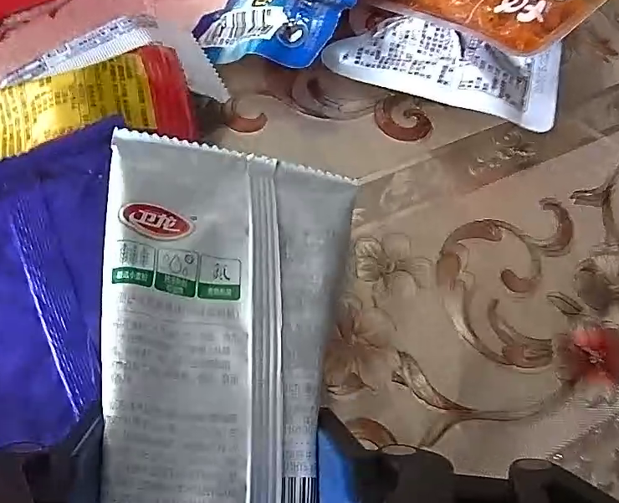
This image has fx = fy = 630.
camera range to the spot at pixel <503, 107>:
20 cm
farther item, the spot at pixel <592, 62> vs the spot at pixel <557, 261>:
The spot at pixel <592, 62>
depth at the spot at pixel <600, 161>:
21 cm
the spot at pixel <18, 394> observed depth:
14 cm
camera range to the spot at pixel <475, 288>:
19 cm
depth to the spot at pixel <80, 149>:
16 cm
